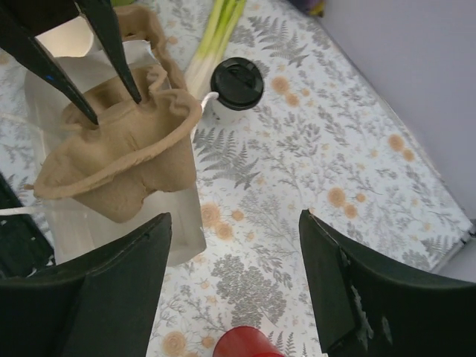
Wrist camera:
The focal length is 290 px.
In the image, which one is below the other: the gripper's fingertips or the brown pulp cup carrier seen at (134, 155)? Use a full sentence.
The gripper's fingertips appear below the brown pulp cup carrier seen at (134, 155) in the image.
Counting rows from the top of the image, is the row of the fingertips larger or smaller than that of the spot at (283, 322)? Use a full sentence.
The row number is smaller for the fingertips.
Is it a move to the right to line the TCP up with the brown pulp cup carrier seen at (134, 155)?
No.
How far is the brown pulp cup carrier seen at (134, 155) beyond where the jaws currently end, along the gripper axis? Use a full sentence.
The brown pulp cup carrier seen at (134, 155) lies ahead of the gripper tips, along the gripper axis, by 2.1 centimetres.
